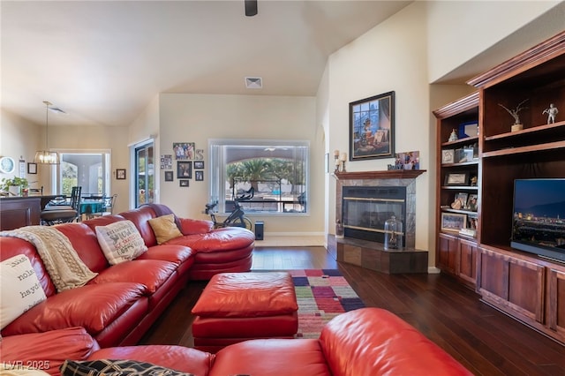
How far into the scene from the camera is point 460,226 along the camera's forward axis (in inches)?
131

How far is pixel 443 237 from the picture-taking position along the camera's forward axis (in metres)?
3.46

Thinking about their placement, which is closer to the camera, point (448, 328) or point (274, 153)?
point (448, 328)

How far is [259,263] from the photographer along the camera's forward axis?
4.03 m

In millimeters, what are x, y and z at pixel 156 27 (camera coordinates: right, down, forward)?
(-1881, -2395, 3816)

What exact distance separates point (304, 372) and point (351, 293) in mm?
1985

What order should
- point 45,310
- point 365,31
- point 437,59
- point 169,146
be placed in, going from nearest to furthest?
point 45,310 → point 437,59 → point 365,31 → point 169,146

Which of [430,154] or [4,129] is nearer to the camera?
[430,154]

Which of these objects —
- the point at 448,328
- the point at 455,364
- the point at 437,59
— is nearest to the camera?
the point at 455,364

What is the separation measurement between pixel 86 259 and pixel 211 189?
146 inches

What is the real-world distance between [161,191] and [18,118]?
480cm

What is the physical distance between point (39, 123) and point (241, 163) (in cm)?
628

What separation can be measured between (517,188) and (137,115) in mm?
7855

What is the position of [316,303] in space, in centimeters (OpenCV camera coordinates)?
(35, 120, 265)

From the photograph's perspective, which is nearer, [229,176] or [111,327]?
[111,327]

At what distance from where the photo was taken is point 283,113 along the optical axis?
598 cm

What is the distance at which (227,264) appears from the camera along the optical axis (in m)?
3.23

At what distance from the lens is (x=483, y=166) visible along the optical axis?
272cm

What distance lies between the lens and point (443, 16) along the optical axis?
10.4 ft

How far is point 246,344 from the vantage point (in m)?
1.27

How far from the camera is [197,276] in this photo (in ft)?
10.4

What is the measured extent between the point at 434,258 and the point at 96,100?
742cm

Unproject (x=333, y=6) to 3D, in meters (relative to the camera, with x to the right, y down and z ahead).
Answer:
(0.71, -2.55, 3.59)
